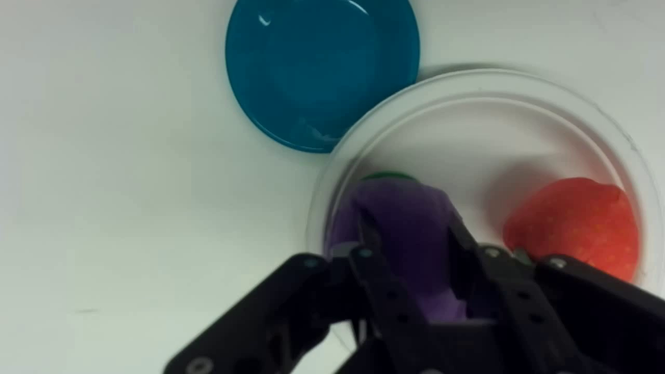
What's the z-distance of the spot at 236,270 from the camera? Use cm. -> 22.8 cm
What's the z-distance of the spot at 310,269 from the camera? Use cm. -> 11.6 cm
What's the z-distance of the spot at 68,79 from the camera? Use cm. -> 21.7 cm
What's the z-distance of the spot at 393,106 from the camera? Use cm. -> 19.8 cm
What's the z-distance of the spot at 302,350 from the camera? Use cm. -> 11.5 cm
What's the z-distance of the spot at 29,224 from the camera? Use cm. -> 23.3 cm
